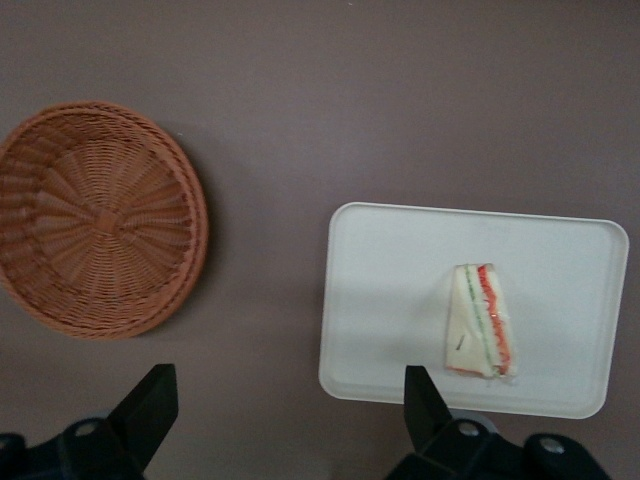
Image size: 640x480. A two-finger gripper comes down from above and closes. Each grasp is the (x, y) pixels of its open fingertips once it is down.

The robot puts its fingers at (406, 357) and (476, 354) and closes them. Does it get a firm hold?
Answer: No

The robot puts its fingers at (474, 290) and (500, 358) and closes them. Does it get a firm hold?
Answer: No

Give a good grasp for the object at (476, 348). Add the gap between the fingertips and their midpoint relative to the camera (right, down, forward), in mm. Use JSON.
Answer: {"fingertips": [[449, 312], [521, 317]], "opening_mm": 86, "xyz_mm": [196, 84, 466]}

